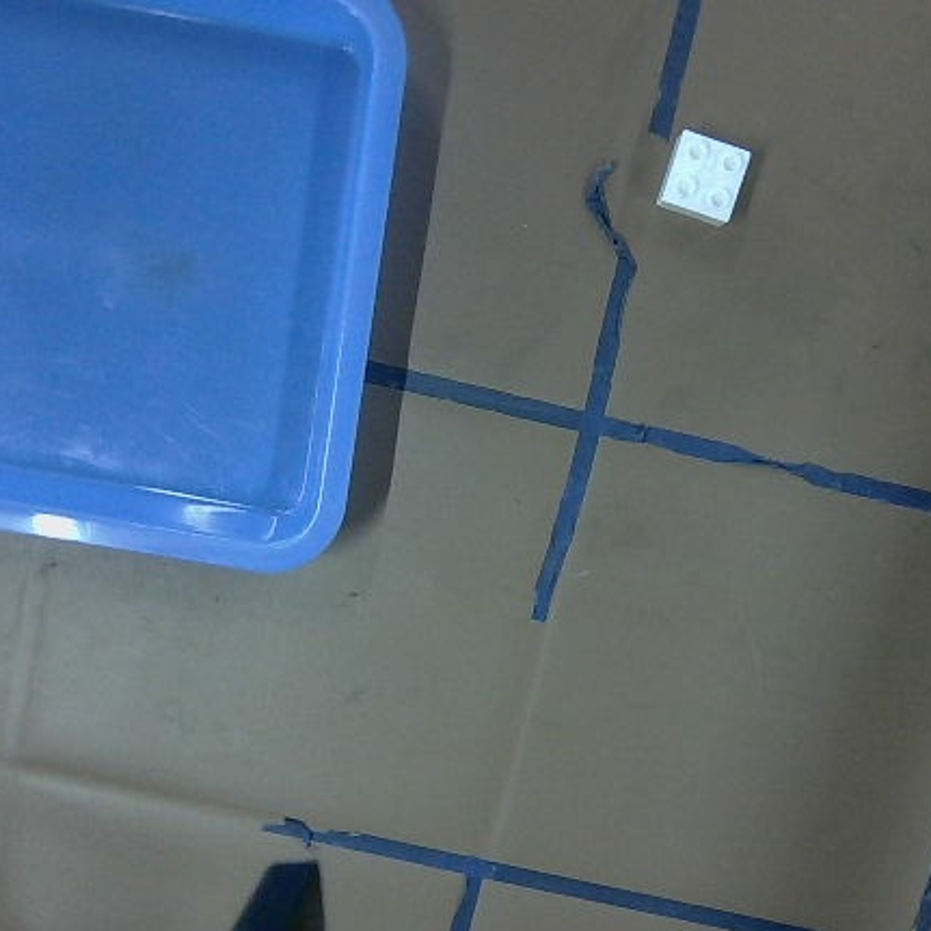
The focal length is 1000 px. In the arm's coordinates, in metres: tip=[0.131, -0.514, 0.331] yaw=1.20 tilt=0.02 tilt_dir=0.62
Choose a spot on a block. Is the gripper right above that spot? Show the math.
Block: at (705, 173)
Spot straight below the gripper: (562, 552)
Offset right in the picture ~ 0.066 m
Offset up in the picture ~ 0.172 m
Picture right, in the arm's axes = (cos(yaw), sin(yaw)) = (cos(1.20), sin(1.20)) = (0.362, 0.932)
Picture up, in the arm's axes = (-sin(yaw), cos(yaw)) = (-0.932, 0.362)
Move = offset right * picture right + offset up * picture up = 0.066 * (0.362, 0.932) + 0.172 * (-0.932, 0.362) = (-0.136, 0.124) m
Goal = tip + move = (0.131, -0.514) + (-0.136, 0.124) = (-0.005, -0.390) m
Distance to move = sqrt((-0.136)**2 + 0.124**2) = 0.184 m
Lined up (within 0.02 m)? 0.184 >= 0.02, so no
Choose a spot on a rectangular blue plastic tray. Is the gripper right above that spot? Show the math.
Rectangular blue plastic tray: at (119, 199)
Spot straight below the gripper: (562, 552)
Offset right in the picture ~ -0.200 m
Offset up in the picture ~ 0.171 m
Picture right, in the arm's axes = (cos(yaw), sin(yaw)) = (cos(1.20), sin(1.20)) = (0.362, 0.932)
Picture up, in the arm's axes = (-sin(yaw), cos(yaw)) = (-0.932, 0.362)
Move = offset right * picture right + offset up * picture up = -0.200 * (0.362, 0.932) + 0.171 * (-0.932, 0.362) = (-0.232, -0.124) m
Goal = tip + move = (0.131, -0.514) + (-0.232, -0.124) = (-0.101, -0.638) m
Distance to move = sqrt((-0.232)**2 + (-0.124)**2) = 0.263 m
Lined up (within 0.02 m)? 0.263 >= 0.02, so no
